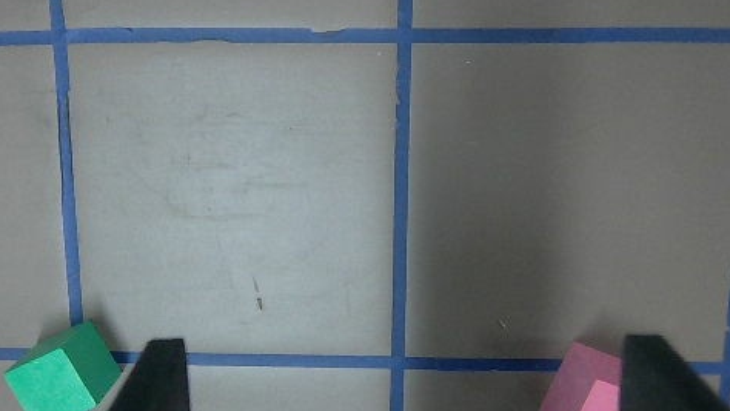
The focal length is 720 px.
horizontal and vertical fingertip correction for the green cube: left 21.4 cm; down 16.5 cm
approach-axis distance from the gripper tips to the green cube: 30.3 cm
